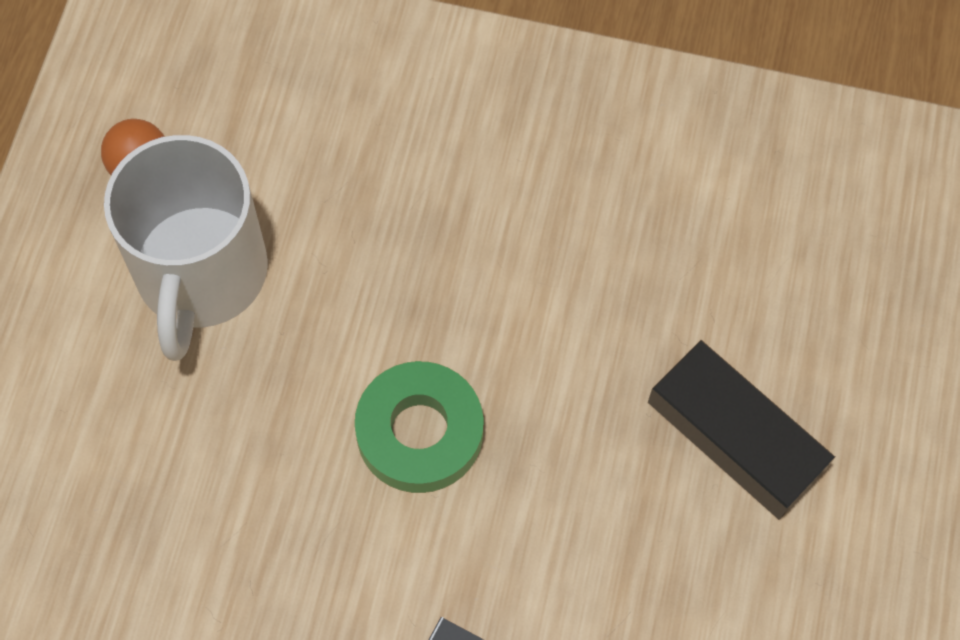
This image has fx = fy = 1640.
Let me know the depth of the mug seen at (186, 220). Report lengths in cm. Tell me briefly. -> Relative to the camera, the mug seen at (186, 220) sits at a depth of 97.3 cm.
Find the difference in distance from the camera, point (1, 130) versus point (841, 584). Report lengths in cm. Tell me briefly. -> Measured from the camera, point (1, 130) sits behind point (841, 584) by 109.6 cm.
Estimate how far from the lens the block seen at (740, 429) is. Report lengths in cm. Tell me briefly. -> The block seen at (740, 429) lies at roughly 90.4 cm from the camera.
What's the spatial distance between the block seen at (740, 429) and the mug seen at (186, 220) (cm)? Tell me briefly. -> From the block seen at (740, 429) to the mug seen at (186, 220) it is 34.7 cm.
Is distance camera to point (691, 364) smaller than 40 cm? -> no
